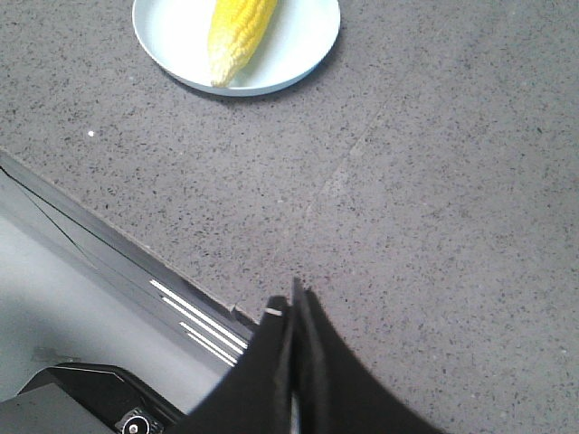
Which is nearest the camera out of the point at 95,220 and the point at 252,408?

The point at 252,408

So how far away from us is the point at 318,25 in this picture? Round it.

42 cm

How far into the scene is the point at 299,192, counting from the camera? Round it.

34 cm

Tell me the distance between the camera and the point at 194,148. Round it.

36 cm

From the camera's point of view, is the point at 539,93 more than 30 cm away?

Yes

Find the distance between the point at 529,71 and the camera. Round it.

42 cm

